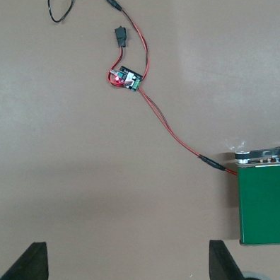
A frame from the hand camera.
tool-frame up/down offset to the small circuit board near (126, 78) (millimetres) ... 159 up
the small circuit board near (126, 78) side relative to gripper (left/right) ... left
